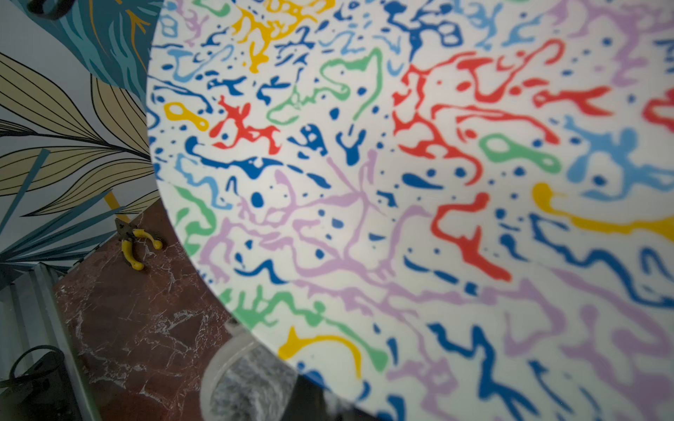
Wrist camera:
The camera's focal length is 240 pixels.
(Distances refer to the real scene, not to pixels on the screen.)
### Based on this photo, what's the distance between the spot at (451, 158) and the spot at (398, 264)? Use a full sentence.
A straight line from the spot at (451, 158) to the spot at (398, 264) would be 3.6 cm long.

### What's the as-the-crow-flies distance from the spot at (192, 93) to the spot at (102, 331)? Use a full sentence.
The distance separating the spot at (192, 93) and the spot at (102, 331) is roughly 42.2 cm.

### What's the z-distance of the spot at (398, 264) from the camera? Use a full sentence.
The z-distance from the camera to the spot at (398, 264) is 7.1 cm.

